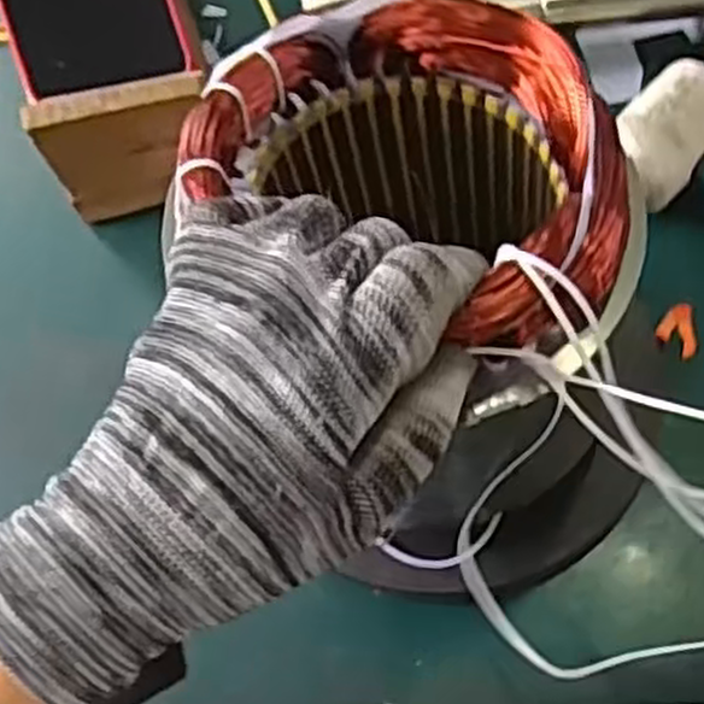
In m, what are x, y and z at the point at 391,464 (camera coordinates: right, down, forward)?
(0.011, 0.031, 0.255)

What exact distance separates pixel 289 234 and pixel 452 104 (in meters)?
0.114

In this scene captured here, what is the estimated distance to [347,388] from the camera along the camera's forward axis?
0.239 metres

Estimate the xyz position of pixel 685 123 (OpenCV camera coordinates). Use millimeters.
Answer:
(162, -111, 446)

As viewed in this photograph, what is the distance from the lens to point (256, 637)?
0.399 metres

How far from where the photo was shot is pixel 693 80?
45.5cm

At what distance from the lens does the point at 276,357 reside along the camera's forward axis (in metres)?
0.242

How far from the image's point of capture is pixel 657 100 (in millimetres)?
451

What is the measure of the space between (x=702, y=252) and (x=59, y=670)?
347 mm

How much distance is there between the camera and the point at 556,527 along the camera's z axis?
0.394 m

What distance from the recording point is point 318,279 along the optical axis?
255 mm

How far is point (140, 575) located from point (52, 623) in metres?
0.022

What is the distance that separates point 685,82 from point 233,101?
25.1cm

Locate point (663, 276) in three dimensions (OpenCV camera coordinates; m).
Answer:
(0.158, -0.039, 0.462)

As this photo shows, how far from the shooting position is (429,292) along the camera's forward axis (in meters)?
0.249

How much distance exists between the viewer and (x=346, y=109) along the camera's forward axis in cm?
35.2

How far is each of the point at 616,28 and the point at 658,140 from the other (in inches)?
4.76
